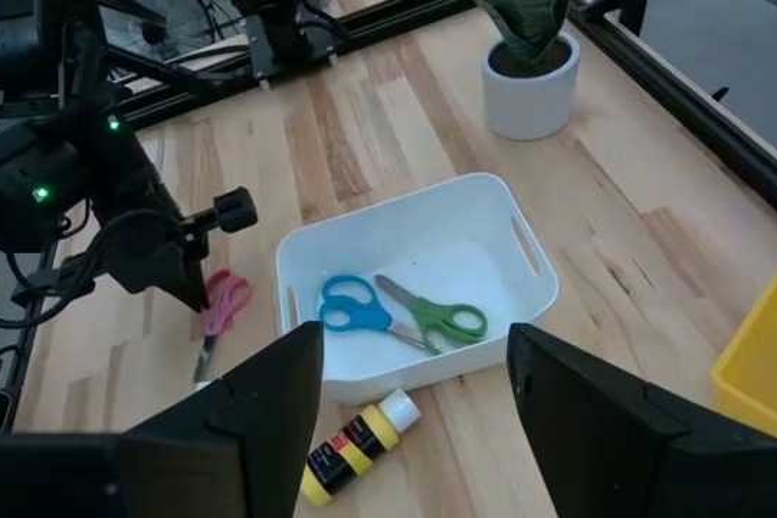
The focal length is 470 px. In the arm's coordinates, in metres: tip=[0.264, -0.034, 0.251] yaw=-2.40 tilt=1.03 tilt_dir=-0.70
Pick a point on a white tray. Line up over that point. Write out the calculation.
White tray: pixel (432, 238)
Spot straight below the gripper: below the image
Error right in the image ≈ -0.008 m
Error up in the image ≈ 0.231 m
Image right, in the arm's axes = (cos(yaw), sin(yaw)) = (cos(-2.40), sin(-2.40)) = (-0.737, -0.675)
Image up, in the arm's axes = (-sin(yaw), cos(yaw)) = (0.675, -0.737)
Move = error right × image right + error up × image up = -0.008 × (-0.737, -0.675) + 0.231 × (0.675, -0.737) = (0.162, -0.165) m
Target = tip + move = (0.264, -0.034) + (0.162, -0.165) = (0.426, -0.199) m
Length of the move = √(0.162² + (-0.165)²) = 0.231 m
Lined up before moving (within 0.02 m)? 0.231 ≥ 0.02, so no
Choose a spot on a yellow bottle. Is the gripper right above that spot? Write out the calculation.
Yellow bottle: pixel (346, 455)
Spot straight below the gripper: below the image
Error right in the image ≈ -0.083 m
Error up in the image ≈ 0.041 m
Image right, in the arm's axes = (cos(yaw), sin(yaw)) = (cos(-2.40), sin(-2.40)) = (-0.737, -0.675)
Image up, in the arm's axes = (-sin(yaw), cos(yaw)) = (0.675, -0.737)
Move = error right × image right + error up × image up = -0.083 × (-0.737, -0.675) + 0.041 × (0.675, -0.737) = (0.089, 0.026) m
Target = tip + move = (0.264, -0.034) + (0.089, 0.026) = (0.353, -0.008) m
Length of the move = √(0.089² + 0.026²) = 0.093 m
Lined up (within 0.02 m)? 0.093 ≥ 0.02, so no
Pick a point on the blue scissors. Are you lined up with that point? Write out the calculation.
Blue scissors: pixel (367, 315)
Spot straight below the gripper: below the image
Error right in the image ≈ -0.072 m
Error up in the image ≈ 0.164 m
Image right, in the arm's axes = (cos(yaw), sin(yaw)) = (cos(-2.40), sin(-2.40)) = (-0.737, -0.675)
Image up, in the arm's axes = (-sin(yaw), cos(yaw)) = (0.675, -0.737)
Move = error right × image right + error up × image up = -0.072 × (-0.737, -0.675) + 0.164 × (0.675, -0.737) = (0.164, -0.072) m
Target = tip + move = (0.264, -0.034) + (0.164, -0.072) = (0.428, -0.106) m
Length of the move = √(0.164² + (-0.072)²) = 0.179 m
Lined up (within 0.02 m)? 0.179 ≥ 0.02, so no
